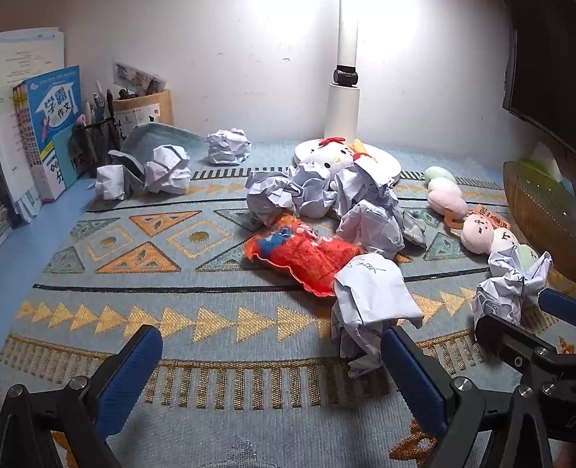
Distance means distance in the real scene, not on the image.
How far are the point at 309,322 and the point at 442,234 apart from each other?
0.184 meters

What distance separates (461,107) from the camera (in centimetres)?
39.9

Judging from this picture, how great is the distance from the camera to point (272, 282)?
0.618ft

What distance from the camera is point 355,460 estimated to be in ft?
0.301

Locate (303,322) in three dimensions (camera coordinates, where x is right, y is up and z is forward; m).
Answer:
(0.010, -0.057, 0.161)

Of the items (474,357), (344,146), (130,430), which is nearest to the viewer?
(130,430)

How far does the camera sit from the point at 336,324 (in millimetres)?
145

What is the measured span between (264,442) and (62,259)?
9.82 inches

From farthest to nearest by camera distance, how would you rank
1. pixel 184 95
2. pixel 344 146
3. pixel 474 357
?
pixel 184 95 → pixel 344 146 → pixel 474 357

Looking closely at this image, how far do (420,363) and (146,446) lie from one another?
136mm

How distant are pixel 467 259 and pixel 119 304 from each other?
1.019 feet

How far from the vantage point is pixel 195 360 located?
13.4 centimetres

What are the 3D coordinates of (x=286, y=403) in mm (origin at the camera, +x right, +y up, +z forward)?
(1, -89, 118)

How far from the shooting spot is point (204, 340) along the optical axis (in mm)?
146

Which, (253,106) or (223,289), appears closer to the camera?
(223,289)

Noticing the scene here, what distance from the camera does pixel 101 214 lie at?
0.255 metres

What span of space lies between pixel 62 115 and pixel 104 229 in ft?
0.840

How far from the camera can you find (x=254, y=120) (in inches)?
15.91

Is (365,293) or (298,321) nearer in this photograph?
(365,293)

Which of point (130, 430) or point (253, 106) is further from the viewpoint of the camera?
point (253, 106)

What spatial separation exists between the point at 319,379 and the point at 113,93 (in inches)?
19.30

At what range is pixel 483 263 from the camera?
0.214 m

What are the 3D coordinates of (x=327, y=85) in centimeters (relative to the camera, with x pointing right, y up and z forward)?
(6.7, 24.4, 38.0)
